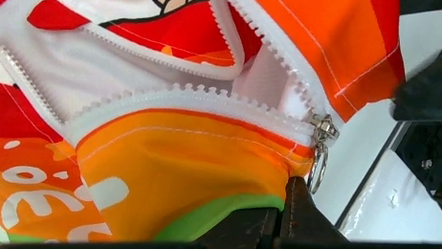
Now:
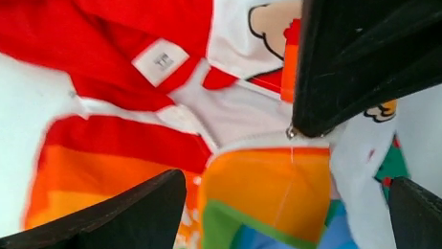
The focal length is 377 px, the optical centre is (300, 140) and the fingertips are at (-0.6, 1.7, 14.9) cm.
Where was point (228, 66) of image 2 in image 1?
[73, 0]
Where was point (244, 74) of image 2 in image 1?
[97, 16]
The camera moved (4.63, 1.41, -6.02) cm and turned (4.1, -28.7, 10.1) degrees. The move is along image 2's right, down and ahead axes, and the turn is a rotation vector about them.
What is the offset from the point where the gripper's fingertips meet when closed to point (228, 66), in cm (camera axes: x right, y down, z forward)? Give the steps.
Same point in image 1: (73, 0)
Lens distortion: small
With the camera's turn undone = (73, 0) rotated by (-4.1, 28.7, -10.1) degrees = (271, 68)
Disparity in x = 271 - 228 = 43 px
Pixels from centre = 271 - 300 = -29 px
Depth = (focal length * move right - pixels from centre * move ahead) / disparity = (377 * 4.63 - (-29) * (-6.02)) / 43 = (1745.51 - 174.58) / 43 = 1570.93 / 43 = 36.5 cm
Right of the camera = (x - centre x) * depth / focal length = (228 - 300) * 36.5 / 377 = -7.0 cm
Down from the camera = (y - centre y) * depth / focal length = (66 - 140) * 36.5 / 377 = -7.2 cm
Offset = (right, down, depth) - fingertips = (-7.0, -7.2, 36.5) - (-0.6, 1.7, 14.9) = (-6.4, -8.9, 21.6) cm
If I closed now, would that point be between the fingertips? no
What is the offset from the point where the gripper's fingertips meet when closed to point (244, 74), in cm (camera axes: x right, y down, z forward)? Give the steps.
Same point in image 1: (97, 16)
Lens distortion: small
With the camera's turn undone = (97, 16) rotated by (-4.1, 28.7, -10.1) degrees = (290, 76)
Disparity in x = 290 - 244 = 46 px
Pixels from centre = 290 - 300 = -10 px
Depth = (focal length * move right - pixels from centre * move ahead) / disparity = (377 * 4.63 - (-10) * (-6.02)) / 46 = (1745.51 - 60.2) / 46 = 1685.31 / 46 = 36.6 cm
Right of the camera = (x - centre x) * depth / focal length = (244 - 300) * 36.6 / 377 = -5.4 cm
Down from the camera = (y - centre y) * depth / focal length = (74 - 140) * 36.6 / 377 = -6.4 cm
Offset = (right, down, depth) - fingertips = (-5.4, -6.4, 36.6) - (-0.6, 1.7, 14.9) = (-4.8, -8.1, 21.7) cm
If I closed now, would that point be between the fingertips? no
